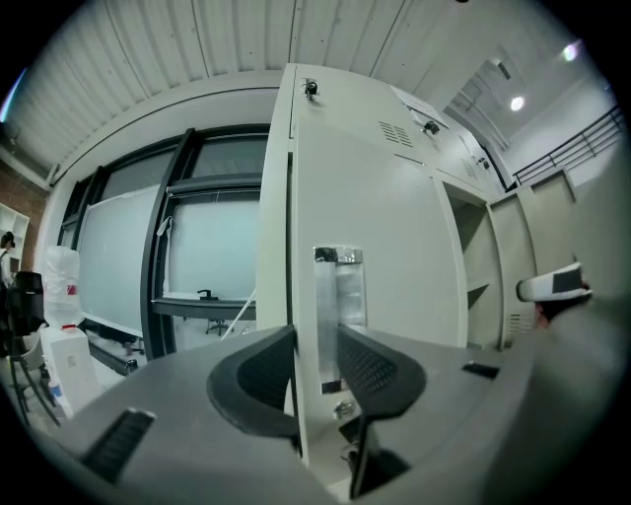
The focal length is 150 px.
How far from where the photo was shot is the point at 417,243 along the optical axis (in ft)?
0.576

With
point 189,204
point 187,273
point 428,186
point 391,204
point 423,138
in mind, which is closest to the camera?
point 391,204

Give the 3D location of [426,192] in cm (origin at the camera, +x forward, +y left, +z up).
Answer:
(20.7, -18.9, 10.1)

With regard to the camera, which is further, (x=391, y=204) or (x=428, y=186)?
(x=428, y=186)

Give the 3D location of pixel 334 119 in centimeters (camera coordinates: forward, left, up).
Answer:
(21.0, -3.6, 23.5)

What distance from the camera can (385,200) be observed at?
7.02 inches

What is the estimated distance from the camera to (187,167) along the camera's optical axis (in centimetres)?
98.9

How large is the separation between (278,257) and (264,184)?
0.090m

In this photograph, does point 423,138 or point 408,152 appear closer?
point 408,152

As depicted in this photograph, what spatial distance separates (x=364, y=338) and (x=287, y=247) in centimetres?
11.0

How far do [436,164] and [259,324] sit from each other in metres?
0.420

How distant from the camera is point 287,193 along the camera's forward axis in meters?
0.169

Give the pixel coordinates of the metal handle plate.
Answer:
[339, 291]

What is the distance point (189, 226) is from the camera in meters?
0.865

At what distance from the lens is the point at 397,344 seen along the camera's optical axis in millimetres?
71

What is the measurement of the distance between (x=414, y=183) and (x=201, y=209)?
3.984ft

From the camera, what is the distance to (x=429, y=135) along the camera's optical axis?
266 mm

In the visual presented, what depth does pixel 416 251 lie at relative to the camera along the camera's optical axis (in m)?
0.172
